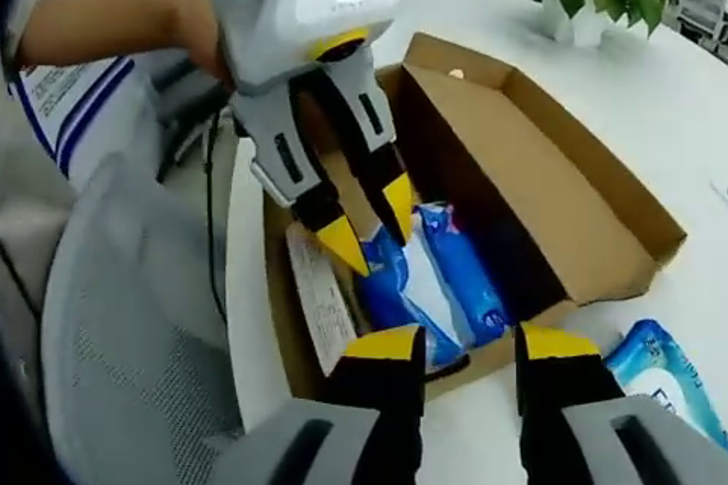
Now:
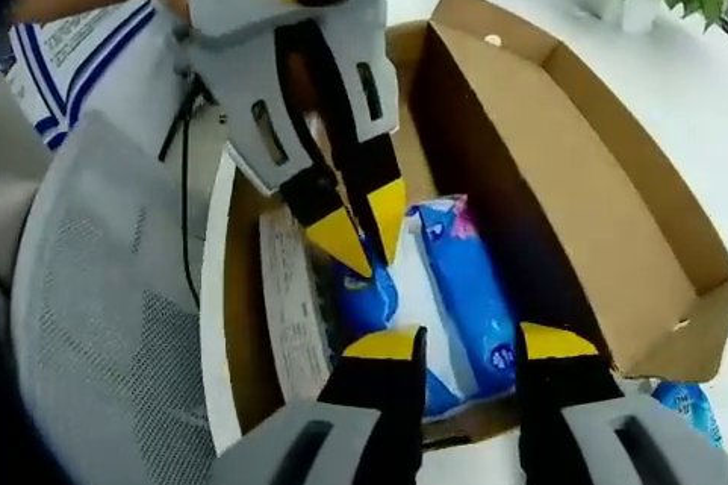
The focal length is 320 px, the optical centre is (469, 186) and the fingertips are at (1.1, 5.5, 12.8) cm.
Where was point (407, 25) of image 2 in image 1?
[386, 68]
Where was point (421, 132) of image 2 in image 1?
[404, 155]
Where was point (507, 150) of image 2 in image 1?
[473, 159]
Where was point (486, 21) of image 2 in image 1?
[450, 59]
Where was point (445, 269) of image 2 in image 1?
[443, 254]
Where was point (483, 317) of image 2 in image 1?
[476, 291]
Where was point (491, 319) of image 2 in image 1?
[482, 292]
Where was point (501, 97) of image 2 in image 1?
[467, 120]
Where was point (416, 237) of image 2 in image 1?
[418, 229]
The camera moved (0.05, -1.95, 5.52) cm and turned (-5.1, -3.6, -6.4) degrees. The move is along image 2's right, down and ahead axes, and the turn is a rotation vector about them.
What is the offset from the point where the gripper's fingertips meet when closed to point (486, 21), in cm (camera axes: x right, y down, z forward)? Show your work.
Match in image 1: (450, 59)
Lens distortion: too large to triangulate
Depth by eye: about 28.1 cm
Right of the camera: about 1.7 cm
Down from the camera: about -16.0 cm
Offset = (right, down, depth) - fingertips = (1.7, -16.0, 28.1) - (1.1, 5.5, 12.8) = (0.6, -21.5, 15.3) cm
If I closed now, would that point be between the fingertips? no
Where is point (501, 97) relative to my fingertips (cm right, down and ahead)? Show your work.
Match in image 1: (467, 120)
Lens distortion: small
Without the rotation = (467, 120) rotated by (5.1, 3.6, 6.4) degrees = (496, 91)
Parallax in y = 91 - 97 = -6 px, too small to triangulate
Depth by eye: about 20.9 cm
Right of the camera: about 2.2 cm
Down from the camera: about -6.0 cm
Offset = (right, down, depth) - fingertips = (2.2, -6.0, 20.9) - (1.1, 5.5, 12.8) = (1.1, -11.5, 8.1) cm
If I closed now, would that point be between the fingertips? no
